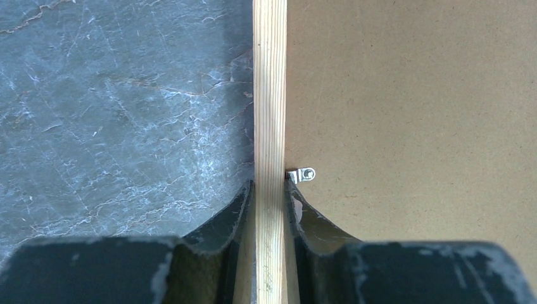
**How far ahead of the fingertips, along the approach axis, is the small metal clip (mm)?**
10 mm from the fingertips.

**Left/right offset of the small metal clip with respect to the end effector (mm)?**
For the small metal clip: 19 mm to the right.

